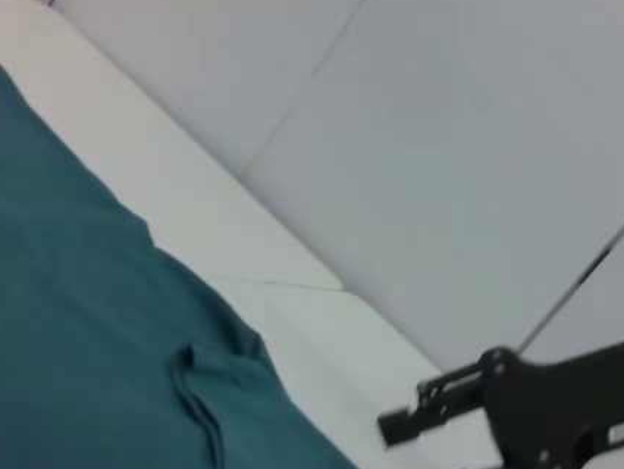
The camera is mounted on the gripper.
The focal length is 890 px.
Question: If I'm looking through this camera, how far away is the spot at (291, 15)? (Unit: inches) Round it.
Answer: about 42 inches

Question: camera to the spot at (335, 249) longer than camera to the spot at (93, 210)? (Y/N)
Answer: Y

Question: Where along the depth axis is the pale wall @ (502, 96), counting from the camera? (Unit: inches) Round it.
Answer: about 36 inches

